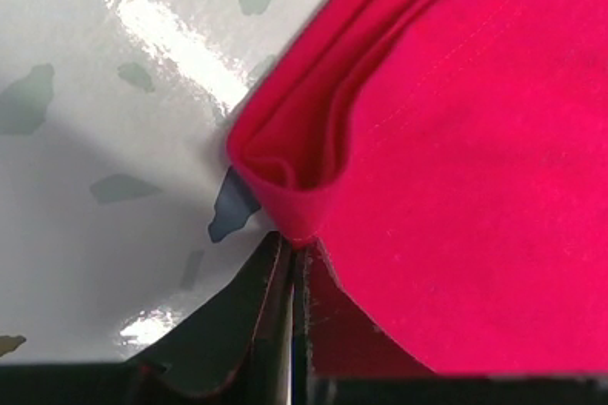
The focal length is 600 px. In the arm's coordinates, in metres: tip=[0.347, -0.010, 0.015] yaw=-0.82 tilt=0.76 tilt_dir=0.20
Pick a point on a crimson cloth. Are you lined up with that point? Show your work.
Crimson cloth: at (534, 133)
Where the gripper would land if it went straight down: (283, 240)
Offset right in the picture ≈ 0.083 m
Offset up in the picture ≈ 0.022 m
Picture right, in the arm's axes = (cos(yaw), sin(yaw)) = (cos(-0.82), sin(-0.82)) = (0.682, -0.731)
Picture up, in the arm's axes = (-sin(yaw), cos(yaw)) = (0.731, 0.682)
Move = offset right × picture right + offset up × picture up = 0.083 × (0.682, -0.731) + 0.022 × (0.731, 0.682) = (0.073, -0.046) m
Goal = tip + move = (0.347, -0.010) + (0.073, -0.046) = (0.420, -0.056) m
Length of the move = √(0.073² + (-0.046)²) = 0.086 m
Lined up (within 0.02 m)? 0.086 ≥ 0.02, so no
